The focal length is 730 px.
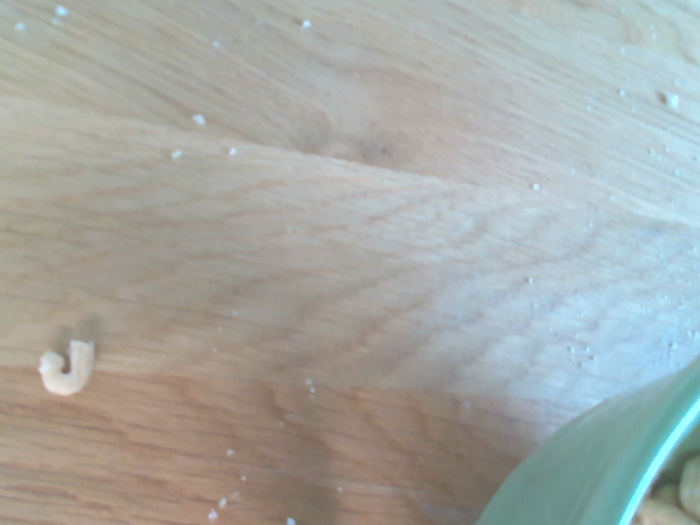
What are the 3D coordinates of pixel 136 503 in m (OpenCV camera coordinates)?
(-0.039, 0.044, 0.133)

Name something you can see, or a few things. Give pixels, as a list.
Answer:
- cereal (678, 514)

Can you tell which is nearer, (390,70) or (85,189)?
(85,189)

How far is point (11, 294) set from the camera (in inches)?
5.17

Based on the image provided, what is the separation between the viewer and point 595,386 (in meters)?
0.18

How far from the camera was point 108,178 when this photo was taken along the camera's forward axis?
143 millimetres

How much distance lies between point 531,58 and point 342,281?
8.3 centimetres

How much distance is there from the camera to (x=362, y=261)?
16.2 cm

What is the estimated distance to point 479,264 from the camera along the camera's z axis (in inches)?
6.86

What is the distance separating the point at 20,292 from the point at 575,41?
6.04 inches

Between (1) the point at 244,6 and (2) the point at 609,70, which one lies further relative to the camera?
(2) the point at 609,70

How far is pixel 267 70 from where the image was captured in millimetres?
162

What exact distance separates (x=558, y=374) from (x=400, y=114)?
0.237ft

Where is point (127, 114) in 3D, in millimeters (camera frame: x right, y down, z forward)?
(-44, -30, 147)

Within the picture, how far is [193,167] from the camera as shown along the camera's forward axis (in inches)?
5.91

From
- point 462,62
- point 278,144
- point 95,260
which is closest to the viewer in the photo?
point 95,260

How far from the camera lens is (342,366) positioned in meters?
0.15

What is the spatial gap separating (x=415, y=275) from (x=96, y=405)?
73 mm
